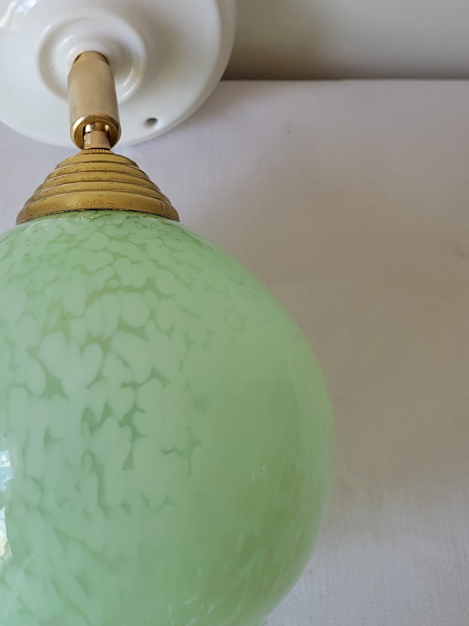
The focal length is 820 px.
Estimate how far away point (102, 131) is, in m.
0.274
